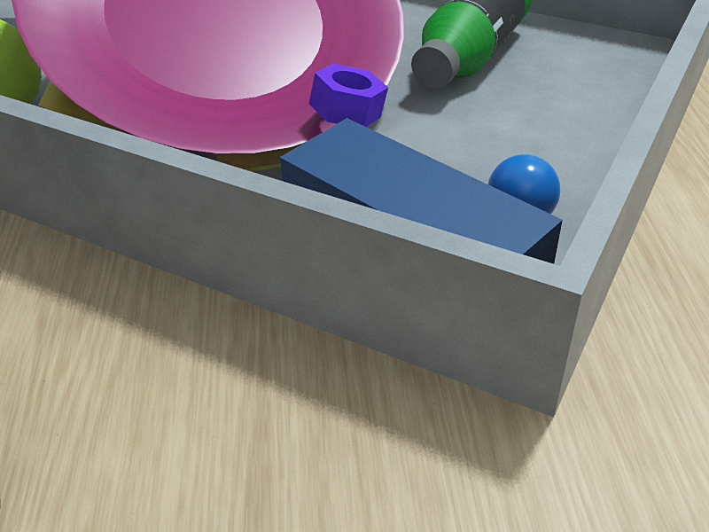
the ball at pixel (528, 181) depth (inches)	17
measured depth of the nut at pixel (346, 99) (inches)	18
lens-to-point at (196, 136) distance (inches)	19
